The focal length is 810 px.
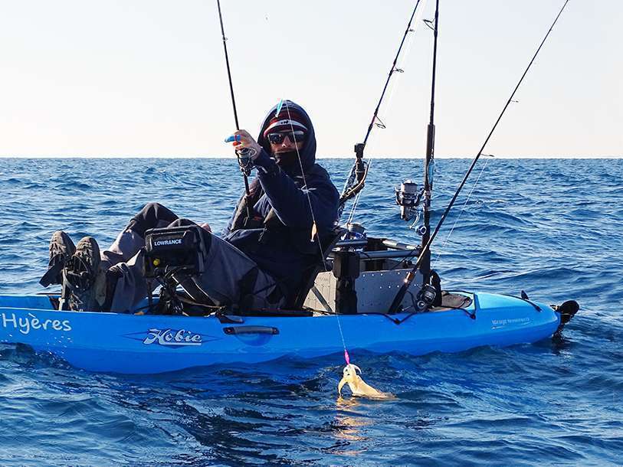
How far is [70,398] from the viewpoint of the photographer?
5234 millimetres

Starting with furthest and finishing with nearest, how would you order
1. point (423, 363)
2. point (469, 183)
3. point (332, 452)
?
1. point (469, 183)
2. point (423, 363)
3. point (332, 452)

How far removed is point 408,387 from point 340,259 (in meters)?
1.22

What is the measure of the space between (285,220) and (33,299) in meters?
2.37

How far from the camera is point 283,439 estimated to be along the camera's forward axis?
4.71 meters

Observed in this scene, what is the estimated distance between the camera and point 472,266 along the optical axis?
1180cm

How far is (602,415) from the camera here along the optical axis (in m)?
5.56

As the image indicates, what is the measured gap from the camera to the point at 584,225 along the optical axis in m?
16.7

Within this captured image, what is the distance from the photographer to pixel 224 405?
5.26 meters

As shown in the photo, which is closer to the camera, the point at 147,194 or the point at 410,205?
the point at 410,205

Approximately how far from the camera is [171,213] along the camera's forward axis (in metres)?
6.57

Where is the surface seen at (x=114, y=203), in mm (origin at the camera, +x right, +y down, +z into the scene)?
(-4743, -729, 19562)

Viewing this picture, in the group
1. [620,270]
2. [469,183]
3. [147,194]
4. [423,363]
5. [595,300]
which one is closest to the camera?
[423,363]

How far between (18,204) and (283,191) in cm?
1475

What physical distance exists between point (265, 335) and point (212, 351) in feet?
1.41

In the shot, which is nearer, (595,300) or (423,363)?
(423,363)

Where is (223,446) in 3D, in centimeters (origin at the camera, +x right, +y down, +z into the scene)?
(-50, 120, 457)

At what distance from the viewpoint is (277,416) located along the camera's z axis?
5.12 meters

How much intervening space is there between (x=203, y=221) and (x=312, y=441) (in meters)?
11.2

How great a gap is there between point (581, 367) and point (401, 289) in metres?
1.61

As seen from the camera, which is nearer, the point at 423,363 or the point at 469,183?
the point at 423,363

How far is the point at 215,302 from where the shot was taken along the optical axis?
6.36 metres

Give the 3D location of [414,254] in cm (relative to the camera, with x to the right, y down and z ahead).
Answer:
(93, 19, 730)
